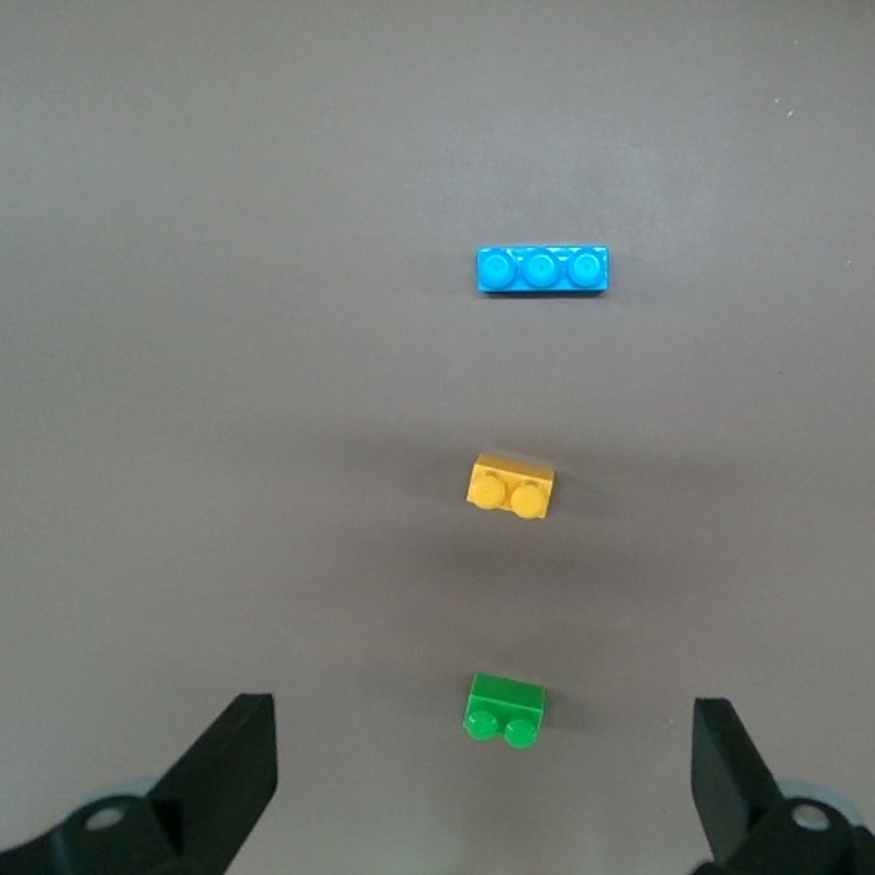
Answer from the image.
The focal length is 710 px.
I need the width of the yellow block.
[A] 10.8 centimetres
[B] 3.9 centimetres
[C] 6.5 centimetres
Answer: [B] 3.9 centimetres
I need the width of the blue three-stud brick near 509,268.
[A] 6.2 centimetres
[B] 12.2 centimetres
[C] 23.9 centimetres
[D] 3.2 centimetres
Answer: [D] 3.2 centimetres
I need the width of the green brick near 504,706.
[A] 4.5 centimetres
[B] 2.0 centimetres
Answer: [A] 4.5 centimetres
What's the span of the blue three-stud brick near 509,268 along its longest direction?
[A] 9.1 centimetres
[B] 4.9 centimetres
Answer: [A] 9.1 centimetres
Sanity check: how long is the yellow block really?
[A] 3.7 centimetres
[B] 1.4 centimetres
[C] 6.1 centimetres
[D] 2.3 centimetres
Answer: [C] 6.1 centimetres
How much length does the green brick near 504,706 have?
[A] 4.2 centimetres
[B] 2.9 centimetres
[C] 6.3 centimetres
[D] 9.4 centimetres
Answer: [C] 6.3 centimetres
